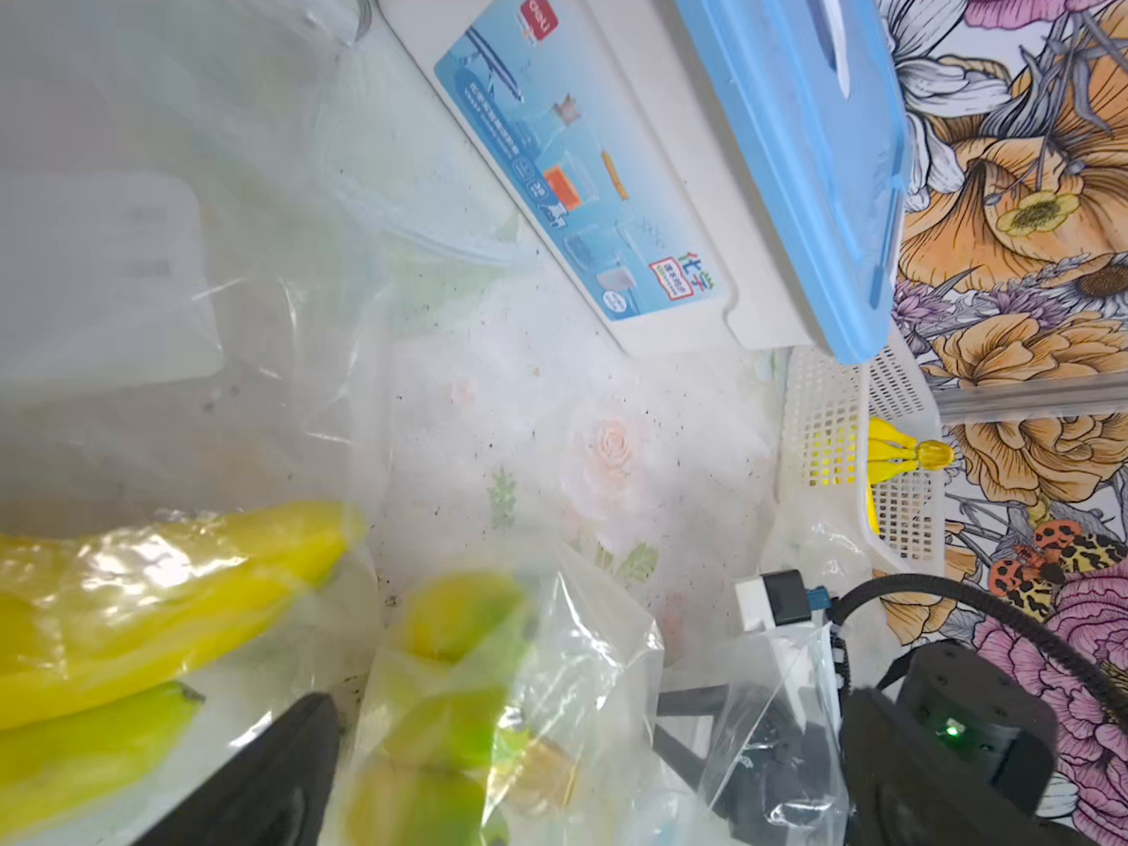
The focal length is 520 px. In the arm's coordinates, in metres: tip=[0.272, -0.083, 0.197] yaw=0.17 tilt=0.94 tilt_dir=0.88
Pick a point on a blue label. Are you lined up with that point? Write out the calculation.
Blue label: at (576, 172)
Spot straight below the gripper: (282, 580)
Error right in the image ≈ 0.124 m
Error up in the image ≈ 0.205 m
Image right, in the arm's axes = (cos(yaw), sin(yaw)) = (cos(0.17), sin(0.17)) = (0.986, 0.169)
Image up, in the arm's axes = (-sin(yaw), cos(yaw)) = (-0.169, 0.986)
Move = error right · image right + error up · image up = 0.124 · (0.986, 0.169) + 0.205 · (-0.169, 0.986) = (0.088, 0.223) m
New position = tip + move = (0.272, -0.083) + (0.088, 0.223) = (0.360, 0.140) m
Distance to move = √(0.088² + 0.223²) = 0.240 m
Lined up (within 0.02 m)? 0.240 ≥ 0.02, so no
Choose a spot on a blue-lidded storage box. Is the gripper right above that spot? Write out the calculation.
Blue-lidded storage box: at (681, 245)
Spot straight below the gripper: (282, 580)
Error right in the image ≈ 0.174 m
Error up in the image ≈ 0.168 m
Image right, in the arm's axes = (cos(yaw), sin(yaw)) = (cos(0.17), sin(0.17)) = (0.986, 0.169)
Image up, in the arm's axes = (-sin(yaw), cos(yaw)) = (-0.169, 0.986)
Move = error right · image right + error up · image up = 0.174 · (0.986, 0.169) + 0.168 · (-0.169, 0.986) = (0.143, 0.195) m
New position = tip + move = (0.272, -0.083) + (0.143, 0.195) = (0.415, 0.112) m
Distance to move = √(0.143² + 0.195²) = 0.242 m
Lined up (within 0.02 m)? 0.242 ≥ 0.02, so no
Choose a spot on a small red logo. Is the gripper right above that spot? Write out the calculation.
Small red logo: at (538, 15)
Spot straight below the gripper: (282, 580)
Error right in the image ≈ 0.072 m
Error up in the image ≈ 0.242 m
Image right, in the arm's axes = (cos(yaw), sin(yaw)) = (cos(0.17), sin(0.17)) = (0.986, 0.169)
Image up, in the arm's axes = (-sin(yaw), cos(yaw)) = (-0.169, 0.986)
Move = error right · image right + error up · image up = 0.072 · (0.986, 0.169) + 0.242 · (-0.169, 0.986) = (0.030, 0.251) m
New position = tip + move = (0.272, -0.083) + (0.030, 0.251) = (0.302, 0.168) m
Distance to move = √(0.030² + 0.251²) = 0.253 m
Lined up (within 0.02 m)? 0.253 ≥ 0.02, so no
